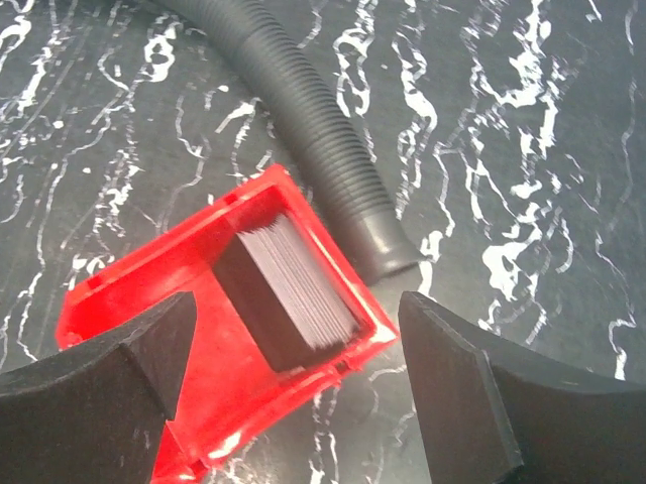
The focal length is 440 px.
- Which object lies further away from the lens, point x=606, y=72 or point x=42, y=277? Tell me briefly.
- I think point x=606, y=72.
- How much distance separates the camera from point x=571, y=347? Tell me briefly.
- That's 31.2 centimetres.
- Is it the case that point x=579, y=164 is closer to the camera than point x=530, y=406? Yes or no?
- no
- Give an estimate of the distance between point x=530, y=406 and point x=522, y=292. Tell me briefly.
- My estimate is 27.7 centimetres.
